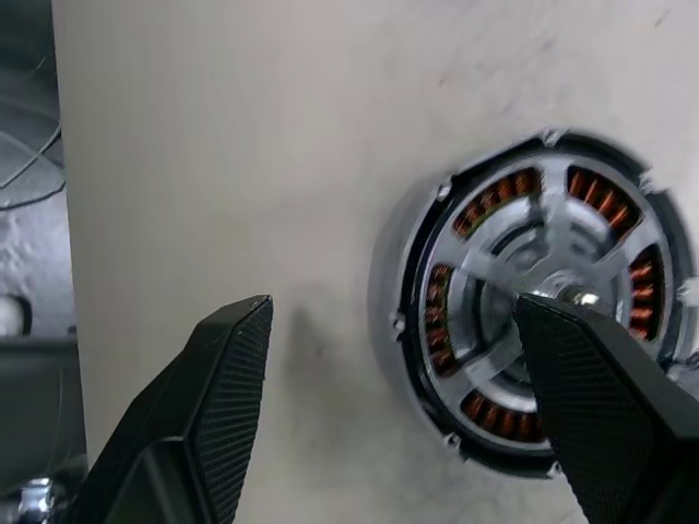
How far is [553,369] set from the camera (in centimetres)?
8.4

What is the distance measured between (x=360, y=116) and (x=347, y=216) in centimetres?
3.1

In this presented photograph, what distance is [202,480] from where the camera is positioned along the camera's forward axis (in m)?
0.06

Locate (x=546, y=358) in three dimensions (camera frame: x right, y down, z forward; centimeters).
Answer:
(4.0, 1.9, 8.6)

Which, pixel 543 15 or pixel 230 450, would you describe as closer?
pixel 230 450

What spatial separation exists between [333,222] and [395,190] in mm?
22

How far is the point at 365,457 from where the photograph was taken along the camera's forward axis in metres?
0.13

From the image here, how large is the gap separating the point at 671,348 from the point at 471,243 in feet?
0.20

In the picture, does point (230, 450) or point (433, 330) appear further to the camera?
point (433, 330)

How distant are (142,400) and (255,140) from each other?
0.275 feet

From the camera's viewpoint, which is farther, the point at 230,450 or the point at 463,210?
the point at 463,210

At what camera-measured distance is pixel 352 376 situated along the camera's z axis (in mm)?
130

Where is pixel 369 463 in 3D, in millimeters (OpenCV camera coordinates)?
(7, 61, 129)

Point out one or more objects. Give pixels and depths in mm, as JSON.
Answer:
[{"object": "spoked rotor", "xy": [535, 278], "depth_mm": 110}]

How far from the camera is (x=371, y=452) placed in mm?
130

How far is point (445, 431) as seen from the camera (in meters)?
0.11

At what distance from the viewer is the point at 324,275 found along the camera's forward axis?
0.422 feet

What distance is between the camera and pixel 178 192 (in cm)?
12.2
